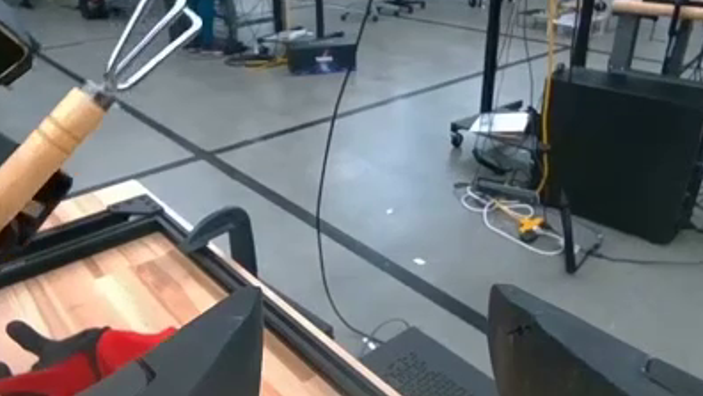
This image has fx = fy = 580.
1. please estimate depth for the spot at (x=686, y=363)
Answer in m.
1.753 m
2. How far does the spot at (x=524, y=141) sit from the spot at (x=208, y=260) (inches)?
97.2 in
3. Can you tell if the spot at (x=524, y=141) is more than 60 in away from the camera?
yes
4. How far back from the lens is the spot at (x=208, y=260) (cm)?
69.1 cm
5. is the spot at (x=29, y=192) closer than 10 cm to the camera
no
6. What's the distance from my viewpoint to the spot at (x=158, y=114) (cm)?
394.2 cm
